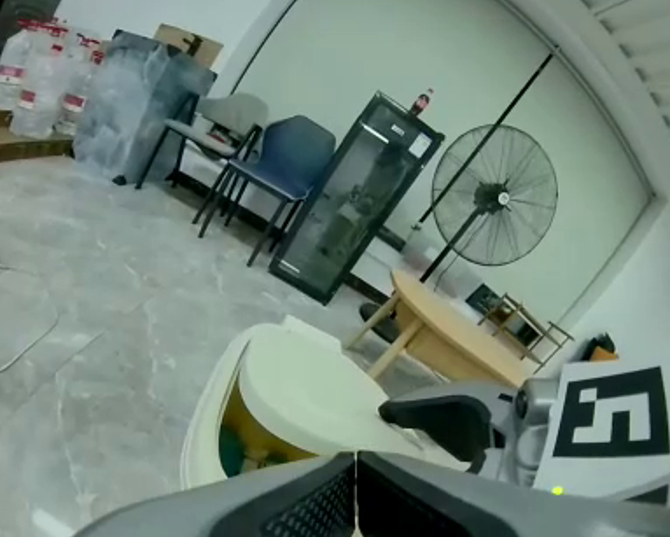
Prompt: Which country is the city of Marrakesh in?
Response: Marrakesh is in Morocco.

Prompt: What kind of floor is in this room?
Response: Shiny grey marble-look flooring

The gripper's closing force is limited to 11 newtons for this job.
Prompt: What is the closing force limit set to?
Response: The closing force limit is 11 newtons.

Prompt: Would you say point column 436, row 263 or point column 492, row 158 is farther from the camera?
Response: Point column 436, row 263 is farther.

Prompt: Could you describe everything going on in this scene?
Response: A tilted view shows a room with a shiny grey floor, where a pale bin with its lid partly open sits in front of dark gripper fingers. Behind it are a wooden table, two chairs, a glass-fronted black cabinet with a bottle on top, and a large round fan. Large plastic bottles with red caps stand at the upper left, and a black and white square marker is on the right.

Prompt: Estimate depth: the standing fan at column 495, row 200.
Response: That's 136 centimetres.

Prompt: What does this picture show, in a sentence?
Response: It shows a gripper near a pale bin with a partly open lid, in a room with chairs, a table, a glass-fronted cabinet and a big fan.

